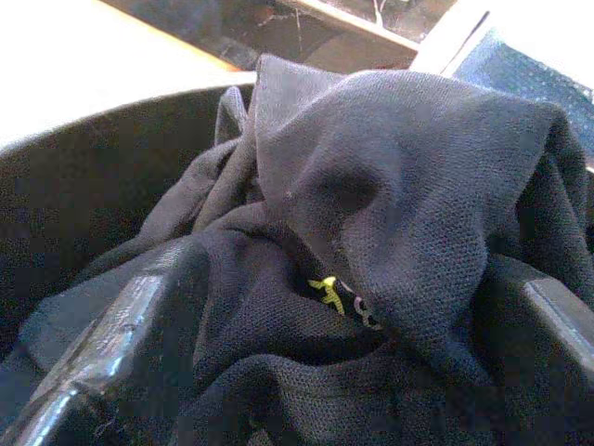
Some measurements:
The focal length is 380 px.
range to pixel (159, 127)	16.0 cm.
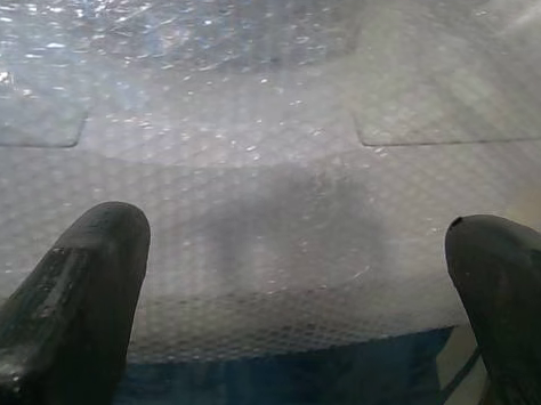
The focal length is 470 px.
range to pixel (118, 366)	8.0 cm.
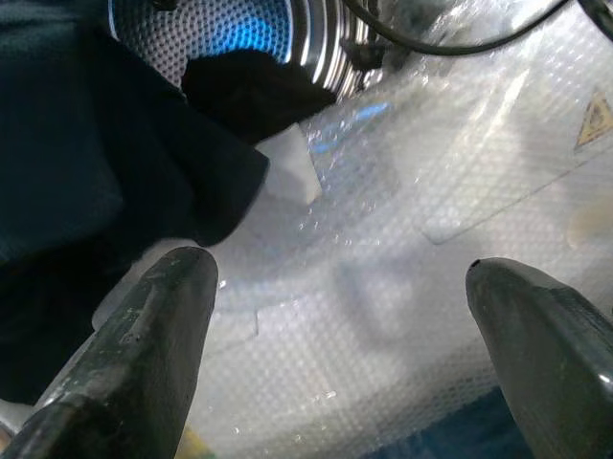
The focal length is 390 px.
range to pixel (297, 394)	30.9 cm.
